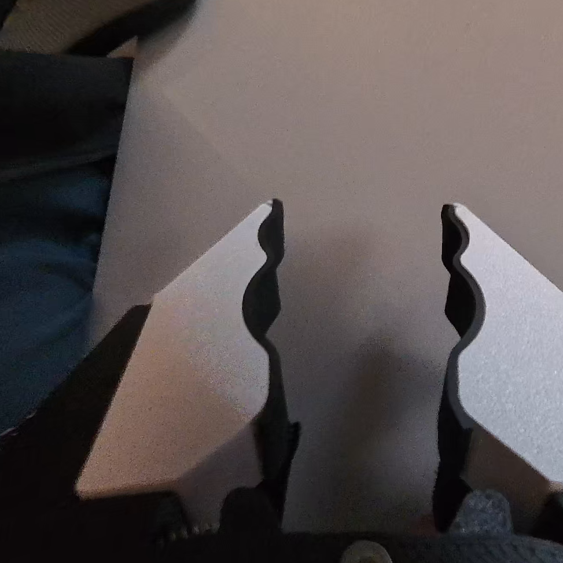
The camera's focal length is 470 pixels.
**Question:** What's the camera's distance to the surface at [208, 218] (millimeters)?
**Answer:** It's 241 mm away.

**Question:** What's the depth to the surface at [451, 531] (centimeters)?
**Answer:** 5.6 cm, roughly.

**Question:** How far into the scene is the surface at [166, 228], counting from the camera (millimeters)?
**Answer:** The camera is 256 mm from the surface at [166, 228].

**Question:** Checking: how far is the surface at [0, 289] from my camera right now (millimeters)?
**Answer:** 239 mm or so.

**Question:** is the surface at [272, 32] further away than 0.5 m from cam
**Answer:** No.

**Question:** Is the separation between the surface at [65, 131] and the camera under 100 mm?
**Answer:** No.

